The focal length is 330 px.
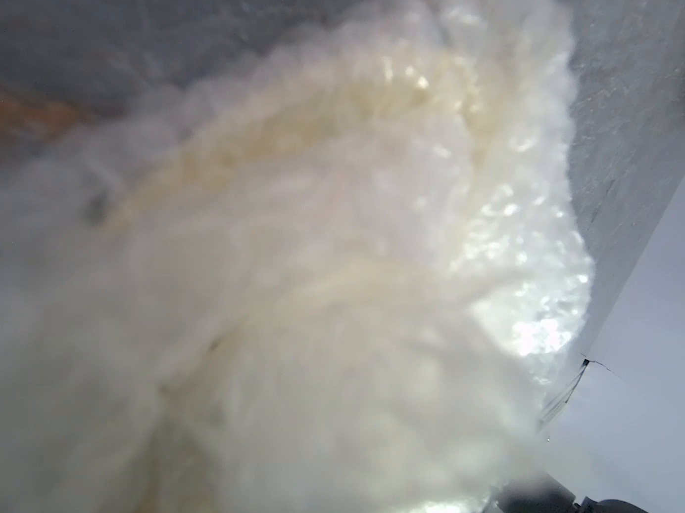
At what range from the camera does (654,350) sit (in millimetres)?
581

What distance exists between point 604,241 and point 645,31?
0.19 metres

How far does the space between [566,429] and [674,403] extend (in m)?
0.16

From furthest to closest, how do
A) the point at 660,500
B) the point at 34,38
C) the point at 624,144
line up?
the point at 660,500 > the point at 624,144 > the point at 34,38

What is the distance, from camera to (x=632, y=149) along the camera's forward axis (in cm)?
25.6

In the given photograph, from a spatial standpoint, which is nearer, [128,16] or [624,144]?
[128,16]

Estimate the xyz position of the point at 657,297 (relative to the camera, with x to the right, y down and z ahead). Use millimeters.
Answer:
(461, 57, 567)

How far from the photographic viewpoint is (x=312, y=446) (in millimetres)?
92

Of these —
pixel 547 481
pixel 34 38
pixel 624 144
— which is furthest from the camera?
pixel 547 481

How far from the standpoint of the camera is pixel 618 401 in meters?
0.62

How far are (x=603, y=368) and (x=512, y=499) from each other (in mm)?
358

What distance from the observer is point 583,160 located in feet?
0.62

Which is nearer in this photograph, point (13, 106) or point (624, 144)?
point (13, 106)

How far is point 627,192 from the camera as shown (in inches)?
12.29

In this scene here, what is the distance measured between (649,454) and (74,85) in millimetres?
832

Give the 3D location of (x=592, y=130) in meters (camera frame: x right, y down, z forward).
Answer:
(0.125, -0.060, 0.187)

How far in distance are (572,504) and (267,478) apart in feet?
1.33

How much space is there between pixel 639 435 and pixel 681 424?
0.181 feet

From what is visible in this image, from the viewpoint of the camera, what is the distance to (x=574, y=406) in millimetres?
663

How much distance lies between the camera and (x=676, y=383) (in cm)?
57.7

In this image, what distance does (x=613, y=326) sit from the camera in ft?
1.97

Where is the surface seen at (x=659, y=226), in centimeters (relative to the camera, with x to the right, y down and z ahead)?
(45.2, -4.2, 55.0)

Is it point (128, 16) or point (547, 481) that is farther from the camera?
point (547, 481)
